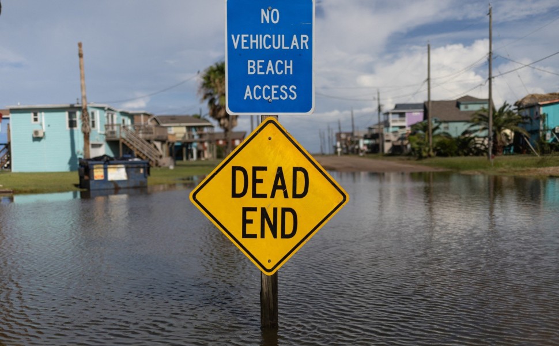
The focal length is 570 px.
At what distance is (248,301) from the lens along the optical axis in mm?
5711

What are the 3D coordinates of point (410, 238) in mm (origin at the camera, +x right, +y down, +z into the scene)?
(2133, 1064, 9328)

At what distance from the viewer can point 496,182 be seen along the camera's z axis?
2253 centimetres

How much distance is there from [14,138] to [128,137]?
27.6 ft

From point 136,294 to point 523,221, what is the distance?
25.8ft

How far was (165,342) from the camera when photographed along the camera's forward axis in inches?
177

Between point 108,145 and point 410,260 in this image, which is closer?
point 410,260

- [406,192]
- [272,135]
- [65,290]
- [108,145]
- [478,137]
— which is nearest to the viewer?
[272,135]

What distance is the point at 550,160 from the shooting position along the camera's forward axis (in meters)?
30.4

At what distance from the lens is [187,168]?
48.0 m

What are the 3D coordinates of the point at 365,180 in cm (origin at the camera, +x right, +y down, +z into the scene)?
(403, 36, 2680)

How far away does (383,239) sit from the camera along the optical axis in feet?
30.7

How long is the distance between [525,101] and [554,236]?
5505 centimetres

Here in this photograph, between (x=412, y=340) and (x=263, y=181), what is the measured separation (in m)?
1.70

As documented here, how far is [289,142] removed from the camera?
4398 mm

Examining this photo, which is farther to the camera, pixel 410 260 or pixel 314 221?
pixel 410 260

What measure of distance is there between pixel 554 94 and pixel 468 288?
198ft

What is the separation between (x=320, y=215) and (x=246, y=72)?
1.25 meters

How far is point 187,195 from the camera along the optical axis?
19.7 m

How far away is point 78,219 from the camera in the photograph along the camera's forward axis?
42.6ft

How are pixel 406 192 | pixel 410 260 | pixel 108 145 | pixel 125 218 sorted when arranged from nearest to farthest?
pixel 410 260, pixel 125 218, pixel 406 192, pixel 108 145

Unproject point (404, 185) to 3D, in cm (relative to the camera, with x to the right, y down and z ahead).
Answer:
(497, 49, 2273)
